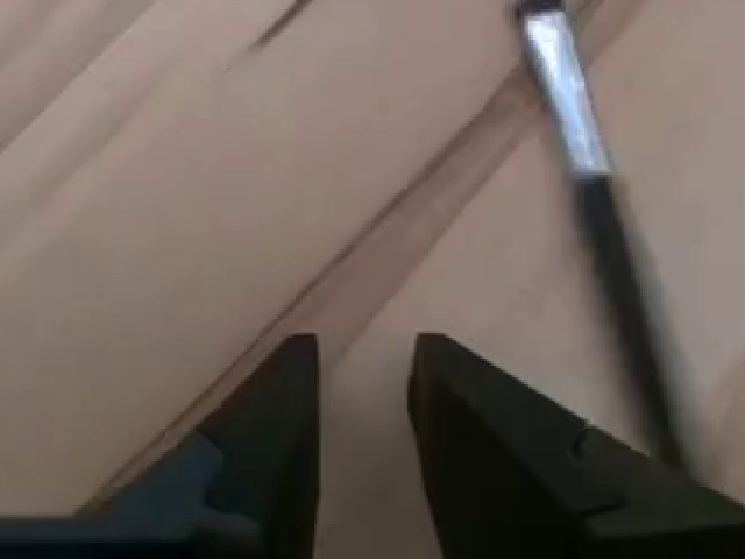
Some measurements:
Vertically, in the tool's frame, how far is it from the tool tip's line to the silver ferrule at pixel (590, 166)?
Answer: Up: 2.6 cm
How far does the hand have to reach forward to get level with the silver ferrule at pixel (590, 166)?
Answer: Approximately 1.9 cm
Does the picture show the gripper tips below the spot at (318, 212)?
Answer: Yes
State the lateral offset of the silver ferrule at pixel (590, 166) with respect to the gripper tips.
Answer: Right: 3.5 cm
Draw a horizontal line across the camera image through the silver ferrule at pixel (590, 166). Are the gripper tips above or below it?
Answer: Below
